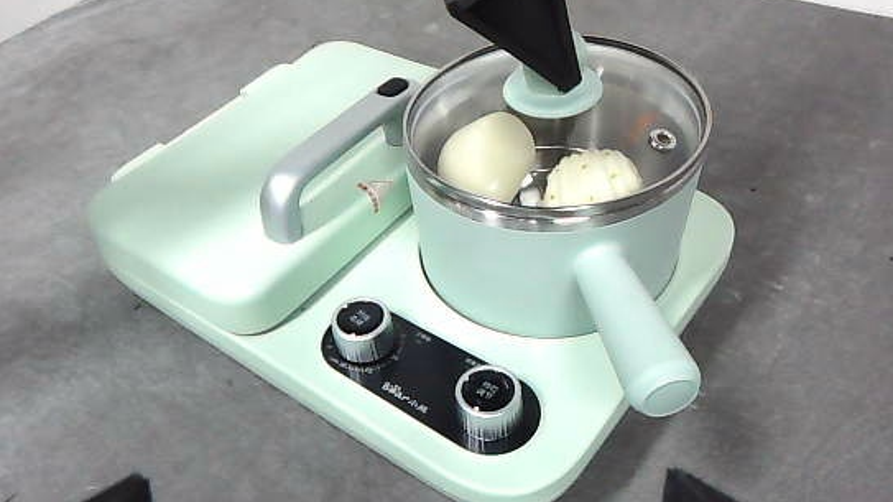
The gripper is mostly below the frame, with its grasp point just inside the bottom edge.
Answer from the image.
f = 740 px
Q1. In the end effector's frame, what is the left/right and up/down move toward the smooth bun at pixel (x=487, y=153)?
A1. 0.046 meters to the right, 0.008 meters up

Q2. Estimate the straight-line distance from the gripper tips to the steamer at pixel (x=550, y=241).
A2. 0.248 meters

Q3. How much reach is still needed along the approach axis to get level with the smooth bun at pixel (x=487, y=153)?
A3. 0.319 meters

